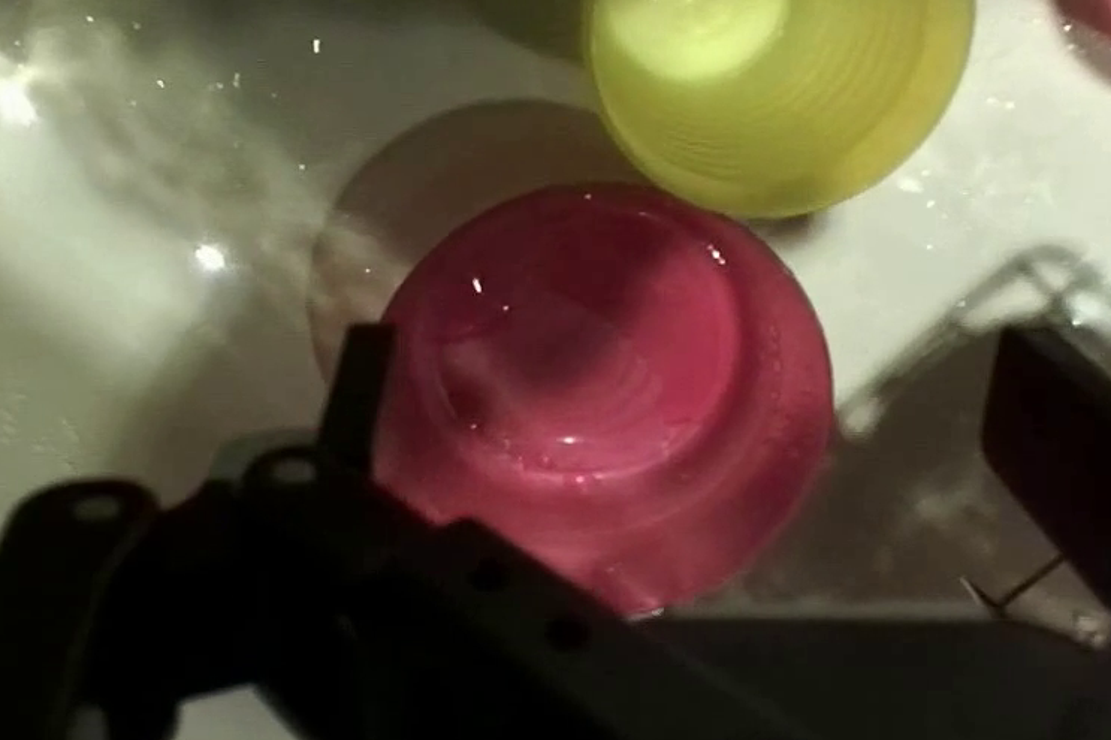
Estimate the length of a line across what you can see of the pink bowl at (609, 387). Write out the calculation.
Real size ≈ 11.8 cm
Opposite edges: (405, 284), (810, 482)
Size in the image = √((810 - 405)² + (482 - 284)²) = 451 px
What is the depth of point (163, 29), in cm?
29.2
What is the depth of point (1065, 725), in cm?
7.5
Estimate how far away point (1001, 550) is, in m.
0.33
